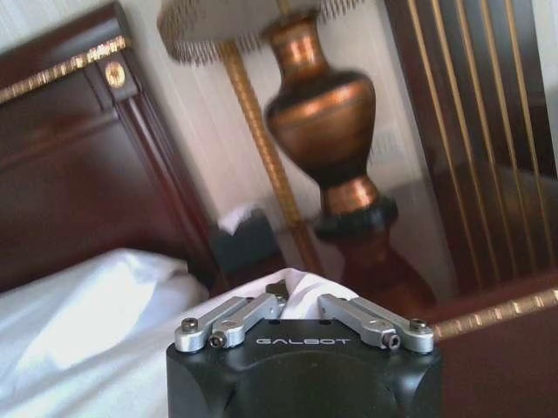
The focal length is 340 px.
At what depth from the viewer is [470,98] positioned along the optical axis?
2.611ft

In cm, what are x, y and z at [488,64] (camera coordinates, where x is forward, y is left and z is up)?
(76.5, -48.4, 33.2)

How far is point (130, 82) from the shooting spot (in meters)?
0.748

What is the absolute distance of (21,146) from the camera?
79.5 cm

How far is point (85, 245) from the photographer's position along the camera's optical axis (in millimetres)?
867

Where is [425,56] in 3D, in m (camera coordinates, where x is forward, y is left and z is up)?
(0.778, -0.347, 0.357)

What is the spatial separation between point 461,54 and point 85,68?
32.75 inches

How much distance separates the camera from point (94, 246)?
0.870 metres

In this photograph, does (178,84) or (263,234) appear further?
(178,84)

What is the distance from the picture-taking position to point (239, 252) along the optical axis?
76.0cm

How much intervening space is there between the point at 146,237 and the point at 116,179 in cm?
16.0

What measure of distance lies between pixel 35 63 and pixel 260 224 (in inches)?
23.14

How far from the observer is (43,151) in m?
0.797

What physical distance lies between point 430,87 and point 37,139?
93.0cm

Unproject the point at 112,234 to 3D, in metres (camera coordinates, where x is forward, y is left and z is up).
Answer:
(0.863, 0.413, -0.059)

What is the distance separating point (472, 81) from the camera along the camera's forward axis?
0.781 m

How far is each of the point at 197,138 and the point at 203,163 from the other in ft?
0.218

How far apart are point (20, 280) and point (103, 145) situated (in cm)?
44.2

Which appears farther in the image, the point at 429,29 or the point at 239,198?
the point at 239,198

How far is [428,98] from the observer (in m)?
0.816

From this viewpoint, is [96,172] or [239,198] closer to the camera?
[96,172]
